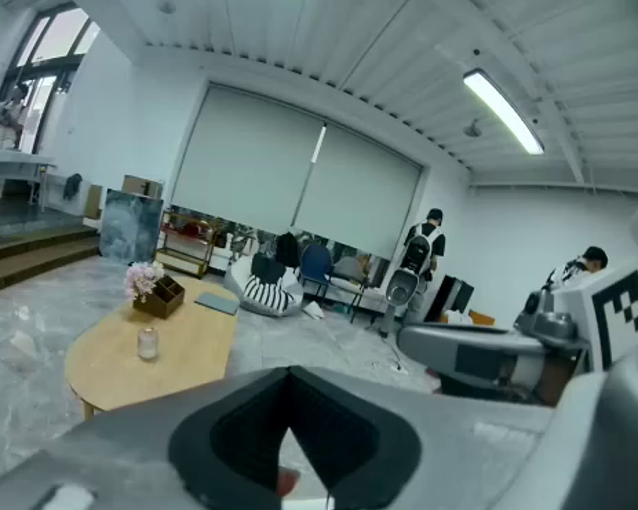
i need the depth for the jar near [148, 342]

44.7 cm

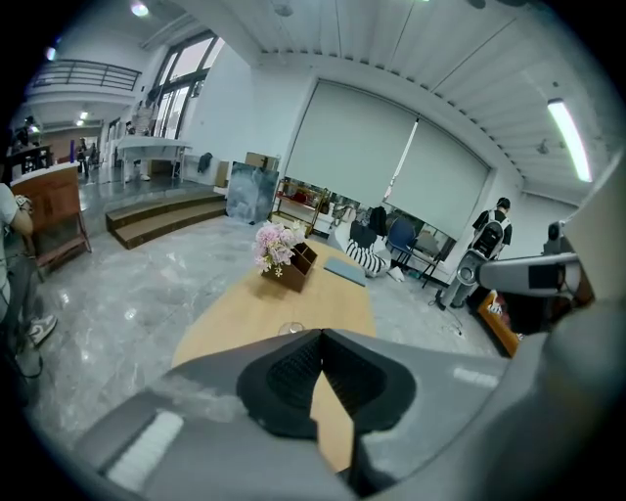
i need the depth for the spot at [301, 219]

231.3 cm

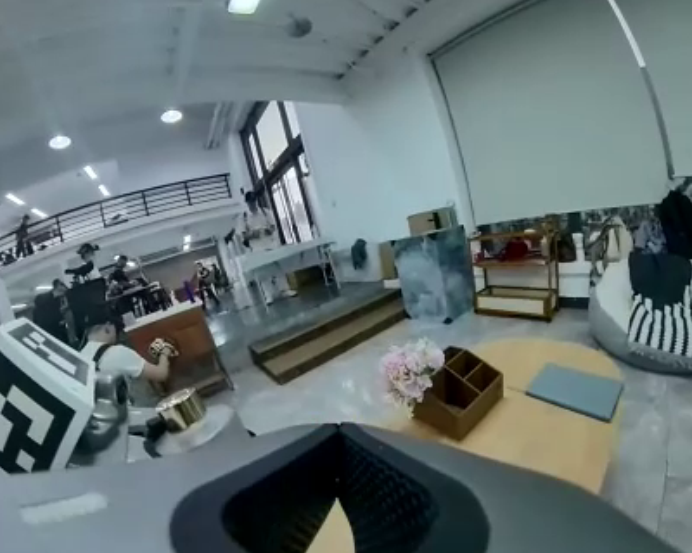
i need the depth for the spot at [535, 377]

57.1 cm

